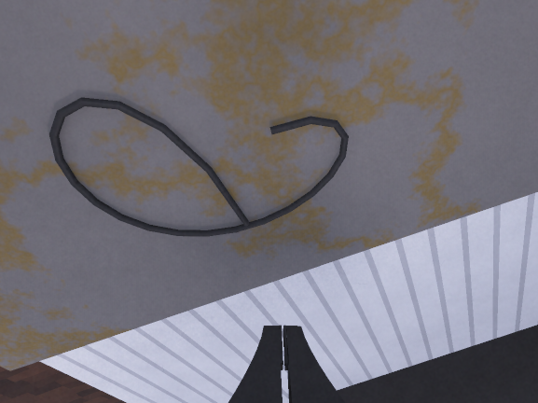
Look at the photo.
Q1. Is the fingertip distance to the spot at [73, 0] shorter than 30cm?
A1. Yep.

Q2. The spot at [40, 343] is the target. How far do I shift sideways and vertically to align (cm)?
A2. 20.2cm left / 13.0cm down.

Q3. How much more forward travel do the fingers need to be level with the spot at [40, 343] (cm)?
A3. About 10.7cm.

